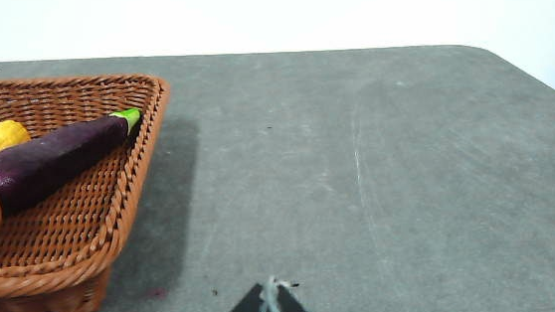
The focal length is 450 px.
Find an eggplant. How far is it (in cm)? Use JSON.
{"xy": [23, 173], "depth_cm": 31.5}
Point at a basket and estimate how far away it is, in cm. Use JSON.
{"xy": [41, 276], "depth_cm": 21.4}
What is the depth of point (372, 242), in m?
0.33
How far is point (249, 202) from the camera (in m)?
0.37
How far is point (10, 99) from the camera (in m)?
0.42
